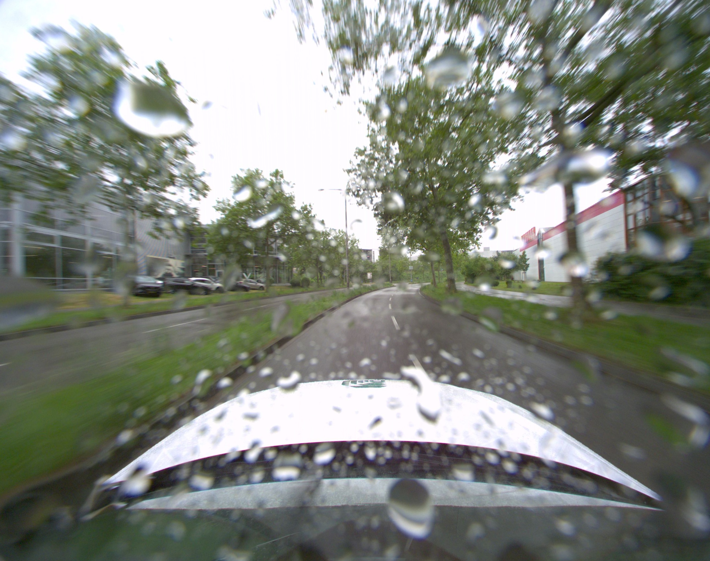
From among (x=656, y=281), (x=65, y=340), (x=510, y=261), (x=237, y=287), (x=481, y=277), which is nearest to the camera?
(x=65, y=340)

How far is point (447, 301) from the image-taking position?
49.0ft

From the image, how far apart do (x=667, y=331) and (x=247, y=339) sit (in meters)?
8.84

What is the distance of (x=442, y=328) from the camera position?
8292mm

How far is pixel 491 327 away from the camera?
8.39 m

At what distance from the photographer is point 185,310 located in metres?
14.2

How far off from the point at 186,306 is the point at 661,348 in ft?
59.2

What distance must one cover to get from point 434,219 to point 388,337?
15.6 metres

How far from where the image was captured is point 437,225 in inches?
893

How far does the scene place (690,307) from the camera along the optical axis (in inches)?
384

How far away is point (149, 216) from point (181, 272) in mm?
26715

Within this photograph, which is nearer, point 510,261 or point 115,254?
point 115,254

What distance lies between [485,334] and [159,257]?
39.0 m

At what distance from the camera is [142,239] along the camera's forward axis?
3059cm

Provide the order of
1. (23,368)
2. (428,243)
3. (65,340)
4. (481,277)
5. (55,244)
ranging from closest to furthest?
(23,368), (65,340), (55,244), (428,243), (481,277)

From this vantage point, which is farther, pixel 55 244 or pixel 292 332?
pixel 55 244

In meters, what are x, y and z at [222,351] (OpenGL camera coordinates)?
(-2.33, -1.22, -4.51)

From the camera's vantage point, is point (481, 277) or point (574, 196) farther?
point (481, 277)

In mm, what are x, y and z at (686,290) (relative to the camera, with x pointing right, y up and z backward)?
(13034, -448, -10601)

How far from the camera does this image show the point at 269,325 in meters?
7.08

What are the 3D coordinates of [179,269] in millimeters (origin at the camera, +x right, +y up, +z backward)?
(-25490, 1261, -37432)

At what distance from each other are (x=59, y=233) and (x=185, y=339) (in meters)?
26.9

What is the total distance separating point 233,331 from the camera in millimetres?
6636
